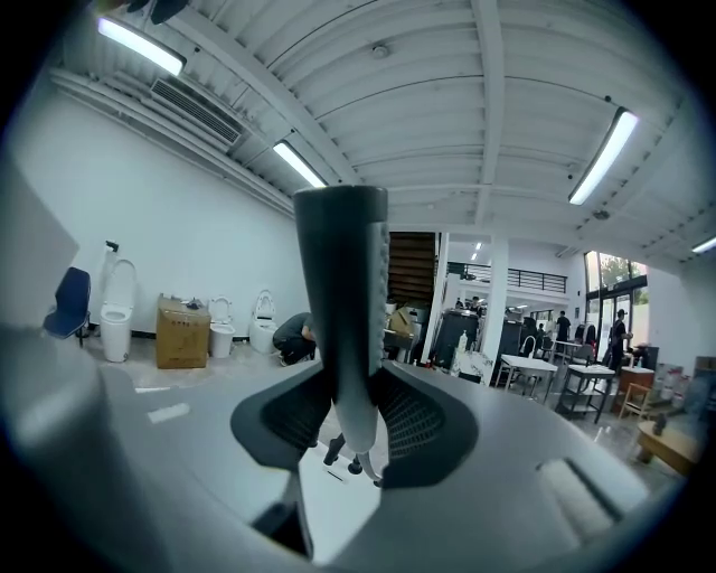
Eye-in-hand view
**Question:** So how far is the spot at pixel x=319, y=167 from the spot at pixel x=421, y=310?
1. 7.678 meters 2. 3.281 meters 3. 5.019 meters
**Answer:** 2

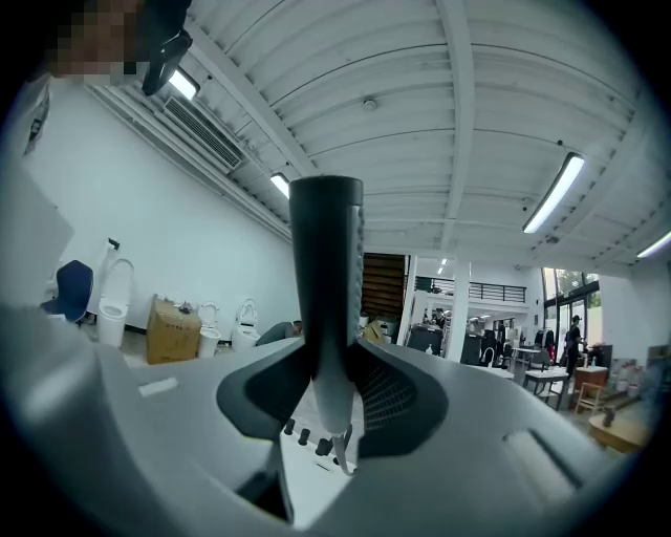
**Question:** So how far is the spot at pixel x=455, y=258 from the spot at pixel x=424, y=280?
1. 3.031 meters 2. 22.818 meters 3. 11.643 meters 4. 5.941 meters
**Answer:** 4

